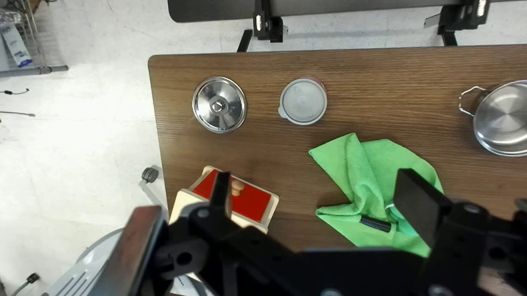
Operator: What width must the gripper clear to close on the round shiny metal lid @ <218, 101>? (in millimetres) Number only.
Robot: 101
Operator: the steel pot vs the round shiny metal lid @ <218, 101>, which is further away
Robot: round shiny metal lid
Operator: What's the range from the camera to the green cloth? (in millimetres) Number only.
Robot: 480
